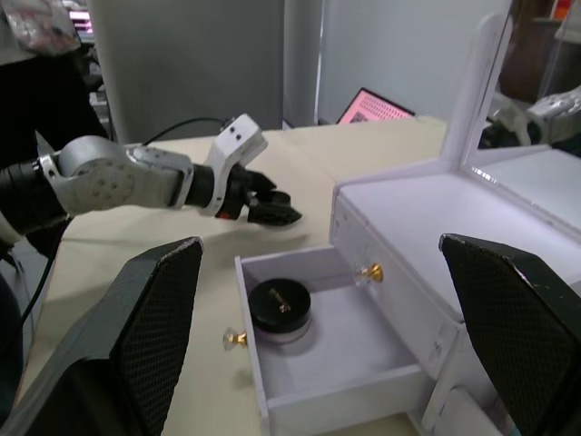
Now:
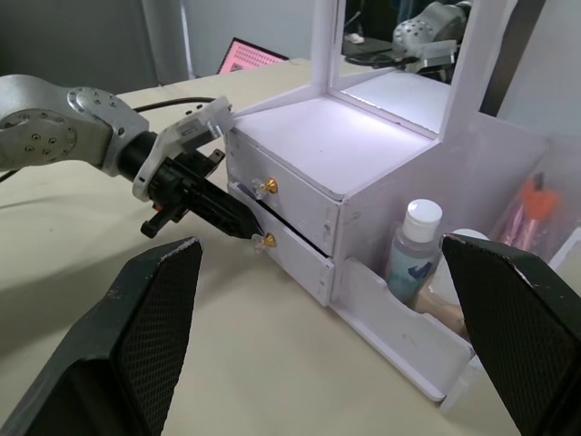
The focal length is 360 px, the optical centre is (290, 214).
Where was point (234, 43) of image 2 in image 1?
[361, 92]
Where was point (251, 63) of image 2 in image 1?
[375, 113]
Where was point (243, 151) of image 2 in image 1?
[350, 224]
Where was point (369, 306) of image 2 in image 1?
out of view
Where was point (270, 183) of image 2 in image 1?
[375, 270]
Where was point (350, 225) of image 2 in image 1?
[469, 354]
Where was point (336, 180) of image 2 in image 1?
hidden
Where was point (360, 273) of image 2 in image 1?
[472, 417]
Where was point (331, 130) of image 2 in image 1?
[460, 218]
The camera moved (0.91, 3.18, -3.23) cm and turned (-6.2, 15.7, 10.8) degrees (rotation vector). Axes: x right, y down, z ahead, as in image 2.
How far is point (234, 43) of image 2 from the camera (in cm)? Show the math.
Match in image 1: (361, 92)
Lens distortion: small
With the camera's turn undone = (361, 92) rotated by (6.2, -15.7, -10.8) degrees = (234, 46)
Disparity in y = 46 - 43 = 3 px, too small to triangulate
Depth ~ 130.3 cm
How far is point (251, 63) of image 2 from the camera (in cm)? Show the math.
Match in image 1: (375, 113)
Lens distortion: small
With the camera's turn undone = (375, 113) rotated by (6.2, -15.7, -10.8) degrees = (252, 67)
Disparity in y = 67 - 63 = 4 px, too small to triangulate
Depth ~ 123.5 cm
